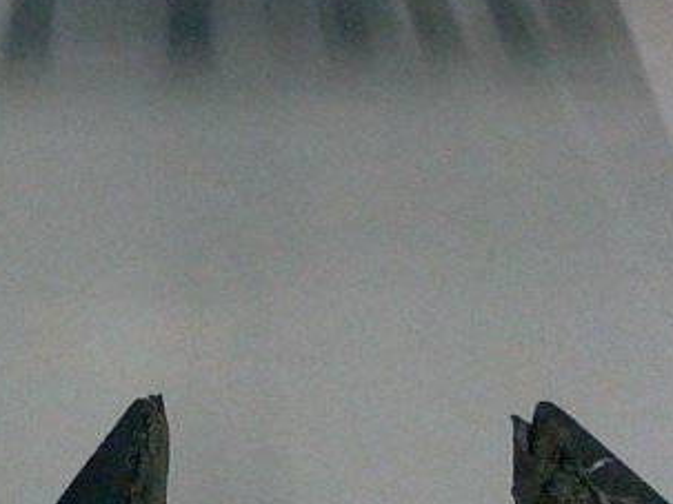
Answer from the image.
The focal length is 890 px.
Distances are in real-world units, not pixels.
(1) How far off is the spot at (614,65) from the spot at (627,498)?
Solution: roughly 99.9 cm
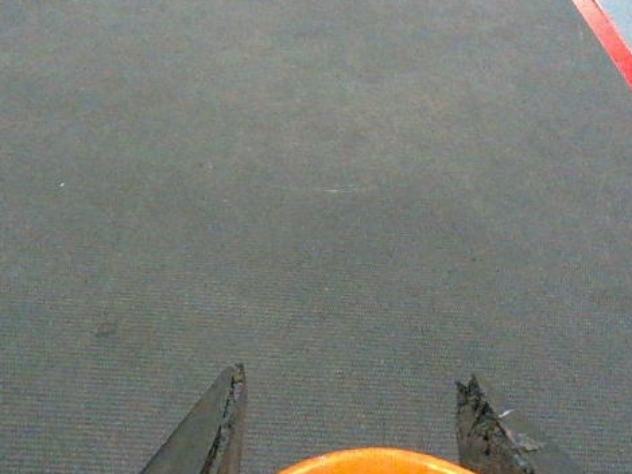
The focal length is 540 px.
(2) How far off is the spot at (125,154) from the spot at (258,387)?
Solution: roughly 19.3 cm
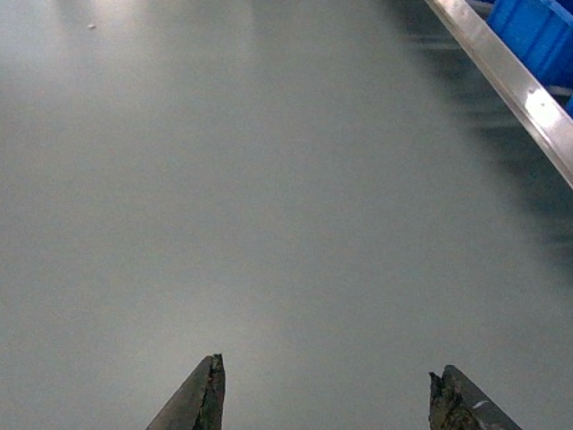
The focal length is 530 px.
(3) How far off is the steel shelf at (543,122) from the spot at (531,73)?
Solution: roughly 14.8 cm
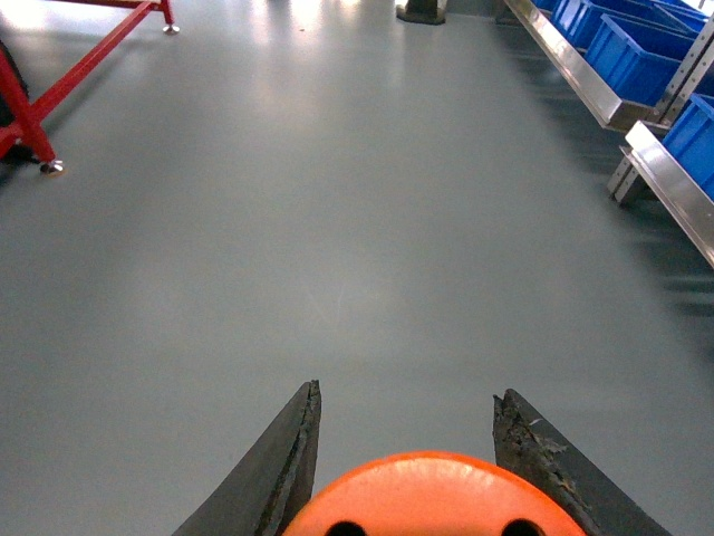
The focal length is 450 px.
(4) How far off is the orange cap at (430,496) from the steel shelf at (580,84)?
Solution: roughly 210.4 cm
